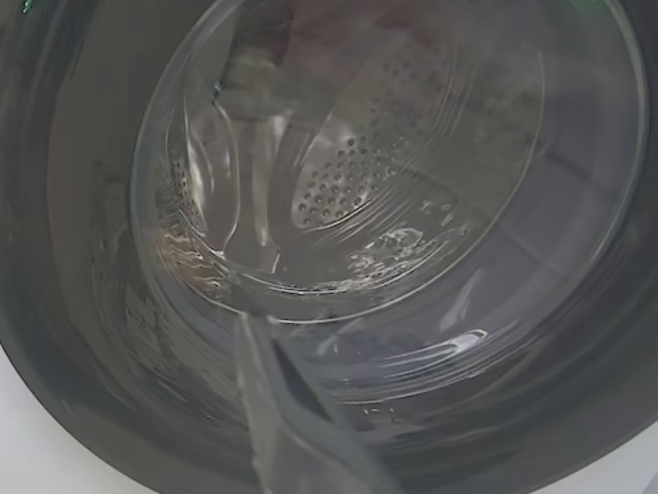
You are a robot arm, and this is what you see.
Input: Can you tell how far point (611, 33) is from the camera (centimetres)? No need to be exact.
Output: Looks like 41 cm.
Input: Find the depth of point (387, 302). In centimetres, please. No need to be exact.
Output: 51 cm.
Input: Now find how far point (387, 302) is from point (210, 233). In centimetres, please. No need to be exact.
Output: Roughly 14 cm.
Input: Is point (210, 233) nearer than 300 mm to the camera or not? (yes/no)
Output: No.
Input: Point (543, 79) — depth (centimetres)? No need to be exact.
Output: About 44 cm.
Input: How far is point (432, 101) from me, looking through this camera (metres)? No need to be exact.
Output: 0.45 m from the camera.
